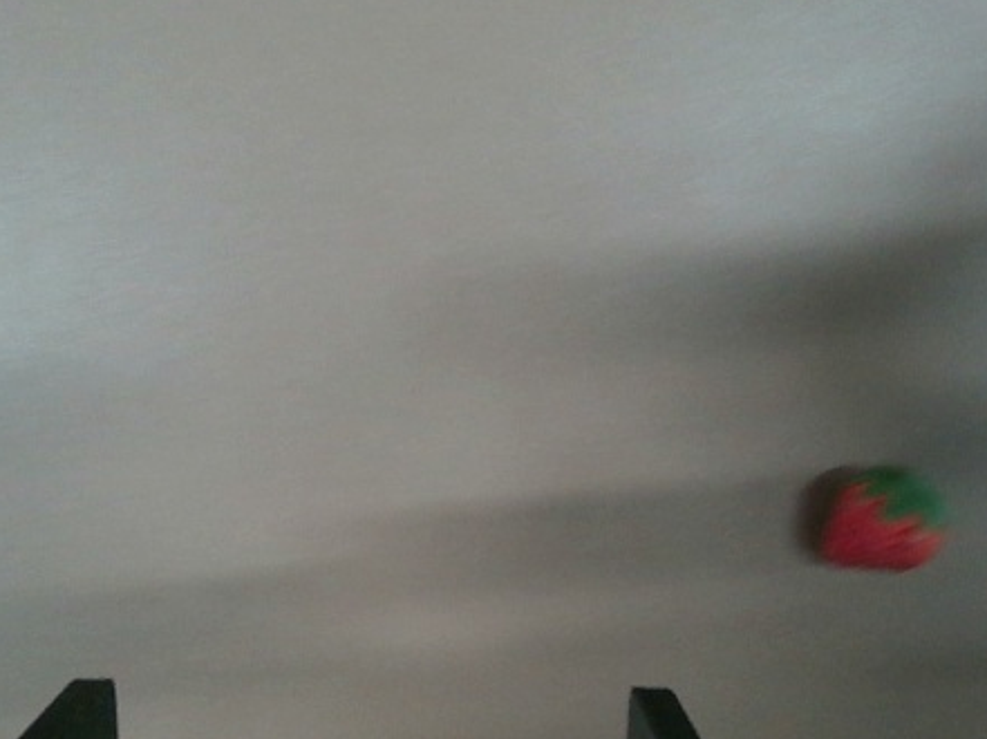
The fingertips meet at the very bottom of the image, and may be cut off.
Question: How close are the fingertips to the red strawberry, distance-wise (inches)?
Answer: 7.2 inches

